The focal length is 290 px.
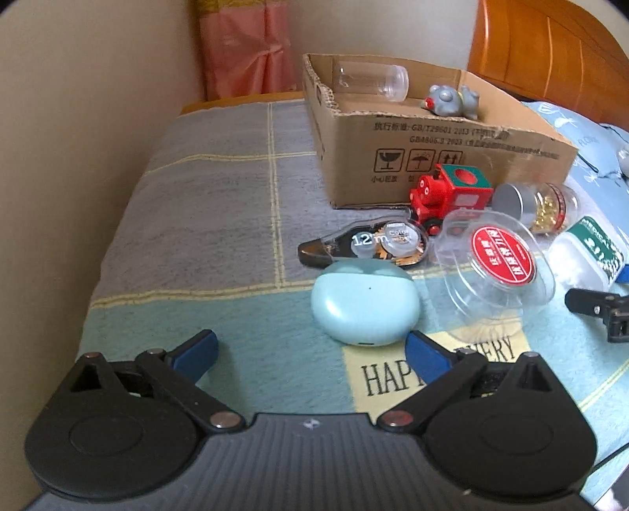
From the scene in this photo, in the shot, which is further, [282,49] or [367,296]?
[282,49]

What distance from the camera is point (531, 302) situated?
0.124m

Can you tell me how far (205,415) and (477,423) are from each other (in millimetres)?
65

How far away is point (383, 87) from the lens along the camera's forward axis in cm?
32.7

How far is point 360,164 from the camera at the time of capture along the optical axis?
0.583 feet

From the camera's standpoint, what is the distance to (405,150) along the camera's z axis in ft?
0.567

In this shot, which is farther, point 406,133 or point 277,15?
point 277,15

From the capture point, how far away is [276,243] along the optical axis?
0.189 m

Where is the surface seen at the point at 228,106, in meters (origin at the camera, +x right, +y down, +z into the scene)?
(-0.114, -0.213, 0.344)

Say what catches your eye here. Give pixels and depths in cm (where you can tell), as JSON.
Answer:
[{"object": "clear jar", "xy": [373, 82]}, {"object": "light blue earbud case", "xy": [363, 308], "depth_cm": 14.0}, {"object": "grey toy", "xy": [452, 100], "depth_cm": 28.2}, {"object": "red label", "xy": [495, 267], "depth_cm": 13.1}, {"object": "red toy train", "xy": [448, 196], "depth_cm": 16.6}, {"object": "grey-and-teal blanket", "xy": [220, 220], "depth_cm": 20.1}]

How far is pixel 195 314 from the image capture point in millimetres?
154

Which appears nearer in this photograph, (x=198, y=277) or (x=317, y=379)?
(x=317, y=379)

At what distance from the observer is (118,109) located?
0.855 ft

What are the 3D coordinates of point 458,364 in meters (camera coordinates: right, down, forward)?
(0.047, 0.032, 0.082)

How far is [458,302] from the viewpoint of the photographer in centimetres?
14.0

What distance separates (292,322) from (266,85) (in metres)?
0.682

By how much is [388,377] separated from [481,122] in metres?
0.367

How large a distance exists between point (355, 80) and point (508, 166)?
235mm
